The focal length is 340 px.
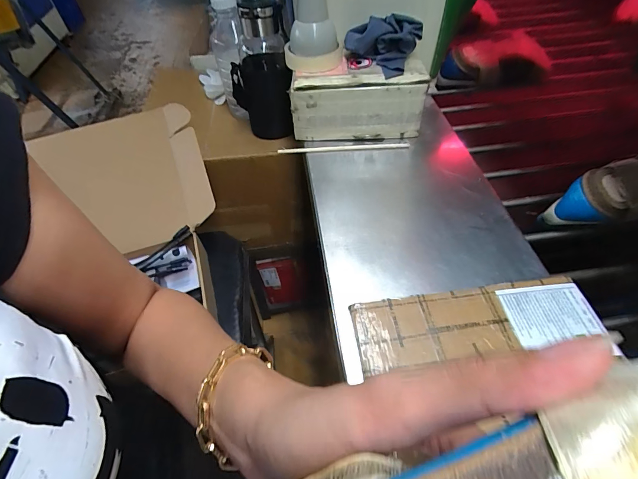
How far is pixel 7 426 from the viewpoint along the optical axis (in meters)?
0.137

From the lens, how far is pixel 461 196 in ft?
1.501

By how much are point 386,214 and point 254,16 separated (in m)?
0.395

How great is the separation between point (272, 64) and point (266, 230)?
14.30 inches

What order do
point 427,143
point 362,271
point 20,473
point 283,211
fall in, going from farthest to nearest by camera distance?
point 283,211 → point 427,143 → point 362,271 → point 20,473

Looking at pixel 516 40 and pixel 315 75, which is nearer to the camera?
pixel 315 75

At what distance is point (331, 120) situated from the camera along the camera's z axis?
502 mm

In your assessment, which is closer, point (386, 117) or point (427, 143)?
point (386, 117)

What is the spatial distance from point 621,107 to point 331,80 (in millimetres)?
616

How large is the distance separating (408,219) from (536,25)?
0.790 meters

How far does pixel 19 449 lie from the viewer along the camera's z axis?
138 mm

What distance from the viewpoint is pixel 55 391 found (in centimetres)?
16.0

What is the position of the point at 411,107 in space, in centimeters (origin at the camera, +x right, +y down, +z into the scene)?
(13.3, -18.9, 48.7)

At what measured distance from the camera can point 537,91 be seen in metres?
0.681

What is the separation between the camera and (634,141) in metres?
0.651

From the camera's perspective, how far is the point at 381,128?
513 mm

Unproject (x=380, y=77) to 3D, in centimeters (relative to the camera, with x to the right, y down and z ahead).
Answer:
(8.6, -22.5, 47.2)

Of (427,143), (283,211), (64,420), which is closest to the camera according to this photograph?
(64,420)

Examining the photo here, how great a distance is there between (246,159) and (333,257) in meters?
0.364

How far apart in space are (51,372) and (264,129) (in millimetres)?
600

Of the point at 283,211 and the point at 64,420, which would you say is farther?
the point at 283,211

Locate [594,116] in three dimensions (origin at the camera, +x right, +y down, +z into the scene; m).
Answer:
(0.534, -0.239, 0.658)

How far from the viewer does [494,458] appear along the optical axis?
75 mm
